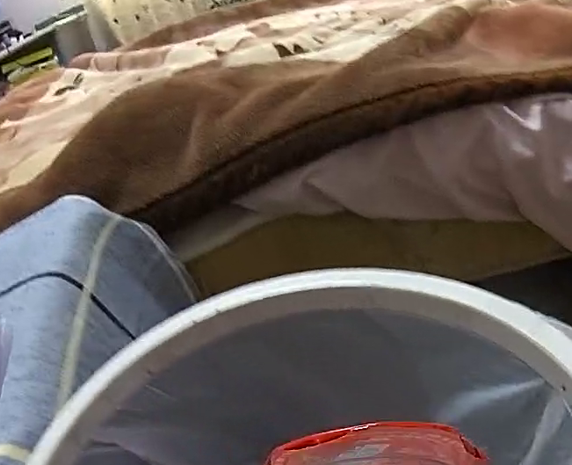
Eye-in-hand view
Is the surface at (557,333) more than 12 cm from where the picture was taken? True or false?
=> true
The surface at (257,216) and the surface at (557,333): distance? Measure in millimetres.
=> The distance is about 429 mm.
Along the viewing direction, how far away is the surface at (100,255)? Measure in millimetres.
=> It's roughly 419 mm from the lens.
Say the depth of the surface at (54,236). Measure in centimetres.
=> Close to 41.2 cm.
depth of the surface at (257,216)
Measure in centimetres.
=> I'd estimate 58.9 cm.
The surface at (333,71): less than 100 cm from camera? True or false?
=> true
